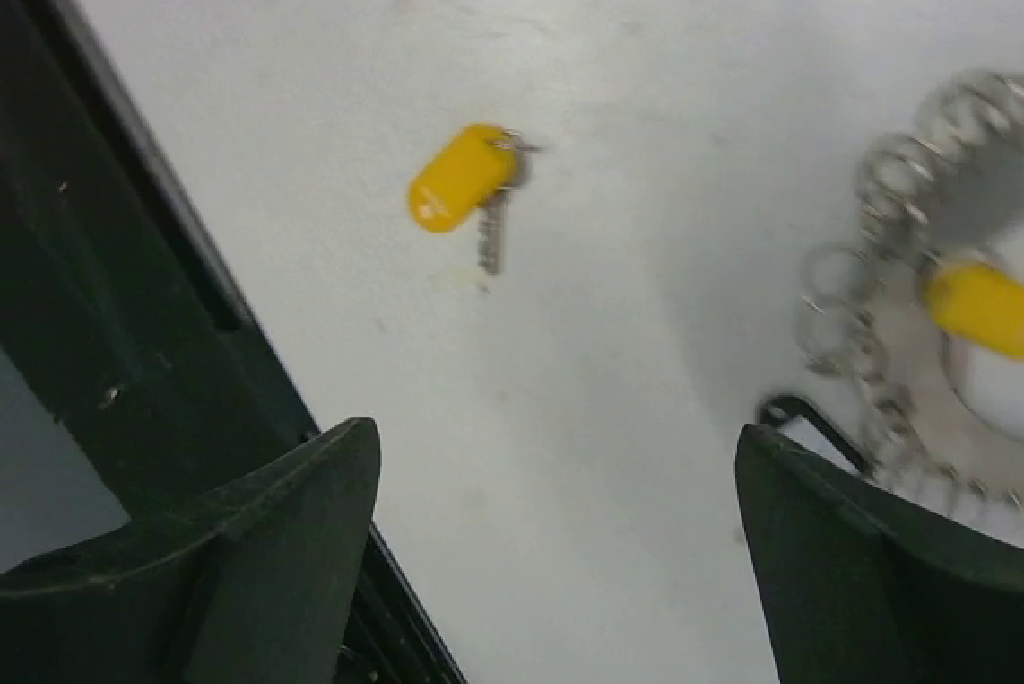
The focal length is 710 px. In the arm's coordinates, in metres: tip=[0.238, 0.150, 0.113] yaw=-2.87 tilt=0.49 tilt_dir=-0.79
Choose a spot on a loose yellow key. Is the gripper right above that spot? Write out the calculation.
Loose yellow key: pixel (463, 176)
Spot straight below the gripper: (642, 271)
Offset right in the picture ~ -0.064 m
Offset up in the picture ~ 0.029 m
Picture right, in the arm's axes = (cos(yaw), sin(yaw)) = (cos(-2.87), sin(-2.87)) = (-0.963, -0.268)
Picture up, in the arm's axes = (-sin(yaw), cos(yaw)) = (0.268, -0.963)
Move = offset right * picture right + offset up * picture up = -0.064 * (-0.963, -0.268) + 0.029 * (0.268, -0.963) = (0.069, -0.011) m
Target = tip + move = (0.238, 0.150) + (0.069, -0.011) = (0.307, 0.139) m
Length of the move = sqrt(0.069**2 + (-0.011)**2) = 0.070 m
Lined up (within 0.02 m)? 0.070 >= 0.02, so no
